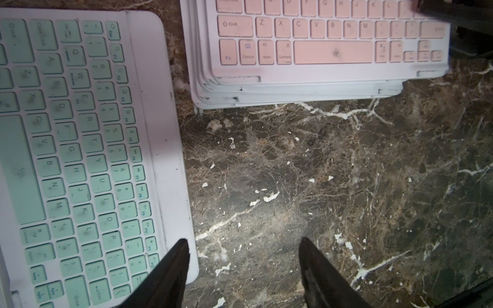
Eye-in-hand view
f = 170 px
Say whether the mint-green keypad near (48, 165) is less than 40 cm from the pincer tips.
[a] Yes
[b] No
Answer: [a] Yes
